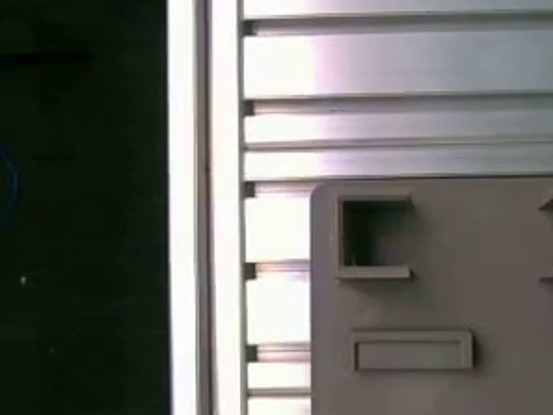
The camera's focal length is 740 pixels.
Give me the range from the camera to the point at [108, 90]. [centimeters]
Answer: 131.6
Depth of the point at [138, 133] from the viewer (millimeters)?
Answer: 1299
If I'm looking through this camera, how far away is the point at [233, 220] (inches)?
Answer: 14.5
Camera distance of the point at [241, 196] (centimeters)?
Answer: 37.0
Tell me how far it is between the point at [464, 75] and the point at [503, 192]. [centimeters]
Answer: 6.2
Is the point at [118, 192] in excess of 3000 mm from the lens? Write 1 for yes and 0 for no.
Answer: 0
